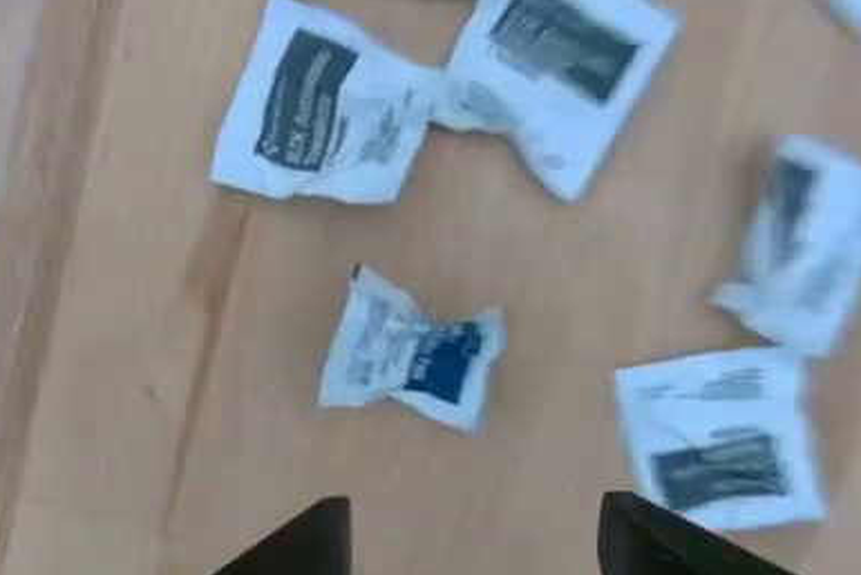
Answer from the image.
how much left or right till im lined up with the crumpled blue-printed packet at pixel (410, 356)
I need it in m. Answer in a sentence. I'd say 0.008 m left.
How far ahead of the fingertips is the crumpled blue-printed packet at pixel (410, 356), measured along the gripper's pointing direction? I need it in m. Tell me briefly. 0.101 m or so.
